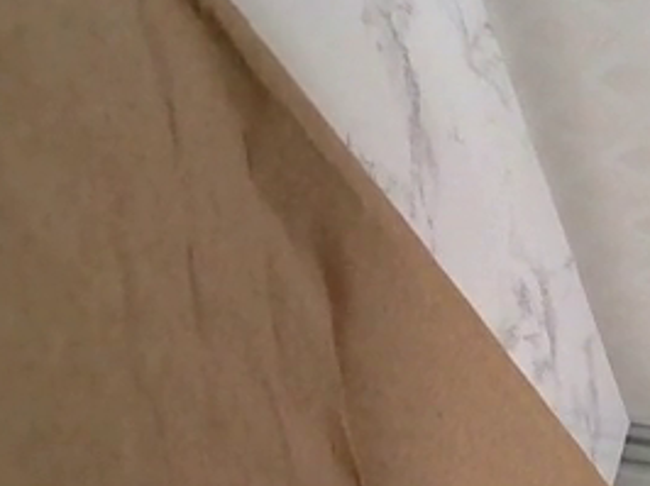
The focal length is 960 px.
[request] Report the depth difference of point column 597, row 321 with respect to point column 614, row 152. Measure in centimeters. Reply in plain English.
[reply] The front-to-back separation from point column 614, row 152 back to point column 597, row 321 is 12.5 centimetres.
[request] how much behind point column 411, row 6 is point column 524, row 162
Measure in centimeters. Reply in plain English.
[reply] From the camera, point column 524, row 162 is more distant than point column 411, row 6 by 12.3 centimetres.
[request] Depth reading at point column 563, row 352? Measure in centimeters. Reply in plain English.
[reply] Point column 563, row 352 appears at a camera distance of 62.6 centimetres.
